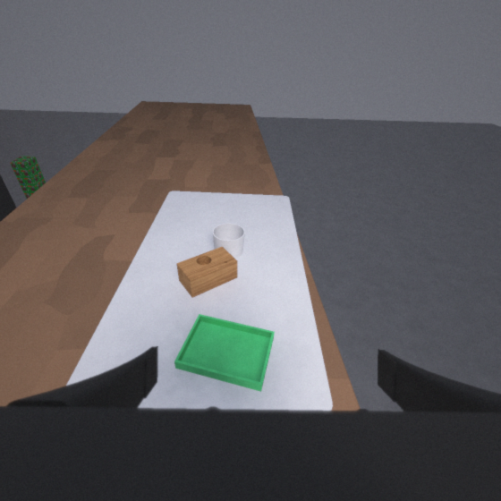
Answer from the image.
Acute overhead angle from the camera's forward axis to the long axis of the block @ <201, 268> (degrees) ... 52
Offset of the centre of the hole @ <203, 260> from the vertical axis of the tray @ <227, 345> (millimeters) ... 163
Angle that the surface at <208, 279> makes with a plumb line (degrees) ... 0
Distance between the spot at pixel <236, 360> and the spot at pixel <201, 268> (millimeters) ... 165
